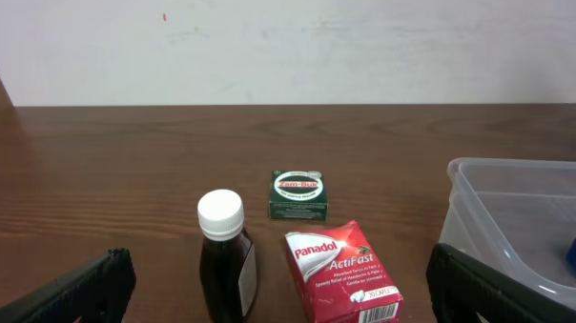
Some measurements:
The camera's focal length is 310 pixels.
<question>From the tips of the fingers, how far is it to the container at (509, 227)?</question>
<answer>Approximately 11.7 inches.</answer>
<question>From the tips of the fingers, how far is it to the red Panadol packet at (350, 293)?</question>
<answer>Approximately 6.3 inches.</answer>
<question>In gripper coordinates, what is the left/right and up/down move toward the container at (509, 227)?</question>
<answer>8.8 inches to the right, 4.6 inches down.</answer>
